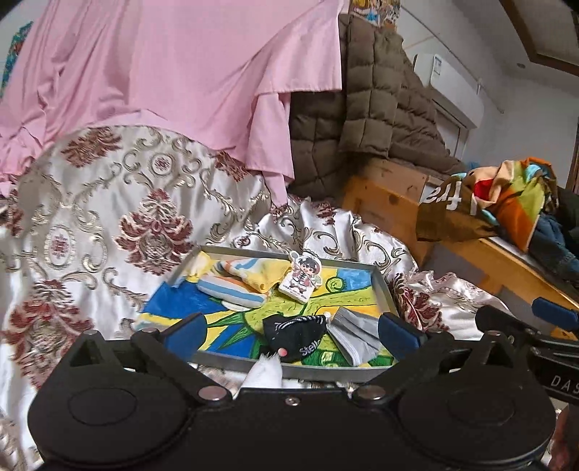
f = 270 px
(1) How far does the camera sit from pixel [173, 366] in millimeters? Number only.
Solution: 69
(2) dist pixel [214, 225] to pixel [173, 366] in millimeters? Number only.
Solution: 511
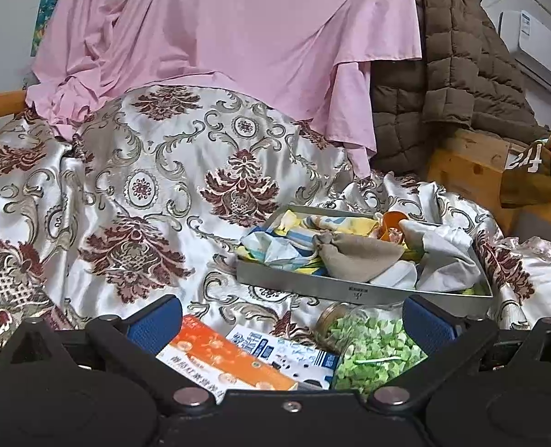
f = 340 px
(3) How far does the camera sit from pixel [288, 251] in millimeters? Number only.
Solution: 478
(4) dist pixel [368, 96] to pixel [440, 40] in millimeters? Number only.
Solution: 264
